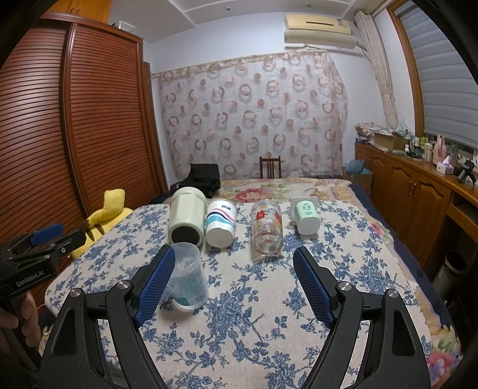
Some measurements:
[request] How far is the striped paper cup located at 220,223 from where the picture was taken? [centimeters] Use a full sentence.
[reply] The distance from the camera to the striped paper cup located at 220,223 is 33.3 centimeters.
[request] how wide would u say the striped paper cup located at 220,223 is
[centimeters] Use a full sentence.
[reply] The striped paper cup located at 220,223 has a width of 5.8 centimeters.
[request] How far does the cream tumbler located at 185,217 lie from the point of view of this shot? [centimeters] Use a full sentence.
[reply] Along the camera's viewing axis, the cream tumbler located at 185,217 is 33.1 centimeters out.
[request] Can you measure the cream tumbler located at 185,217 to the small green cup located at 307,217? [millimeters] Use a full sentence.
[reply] The segment joining the cream tumbler located at 185,217 and the small green cup located at 307,217 has a length of 227 millimeters.
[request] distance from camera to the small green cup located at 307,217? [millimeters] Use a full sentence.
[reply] In this image, the depth of the small green cup located at 307,217 is roughly 326 millimeters.
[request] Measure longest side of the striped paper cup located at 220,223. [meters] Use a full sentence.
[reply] At its longest, the striped paper cup located at 220,223 measures roughly 0.103 meters.
